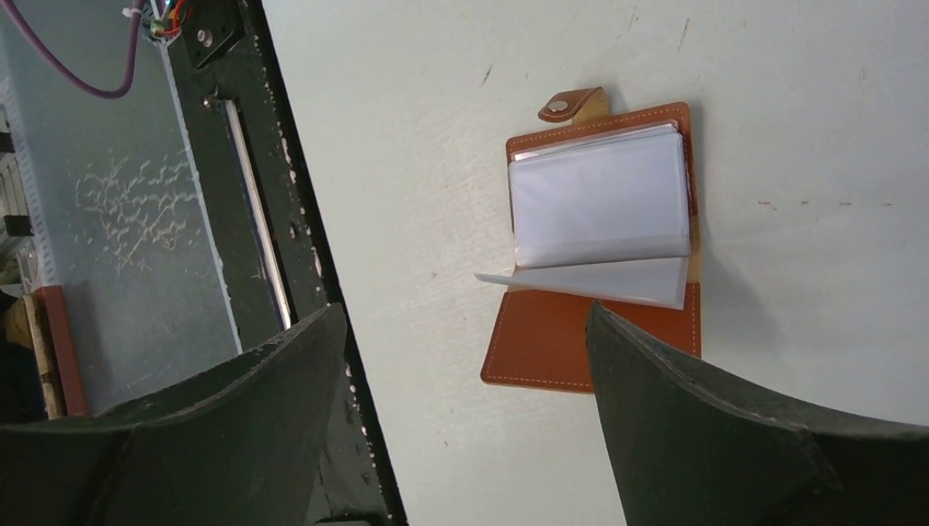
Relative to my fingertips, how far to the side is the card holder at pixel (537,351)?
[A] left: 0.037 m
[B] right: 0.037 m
[B] right: 0.037 m

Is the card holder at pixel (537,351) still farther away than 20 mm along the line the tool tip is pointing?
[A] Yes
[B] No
[A] Yes

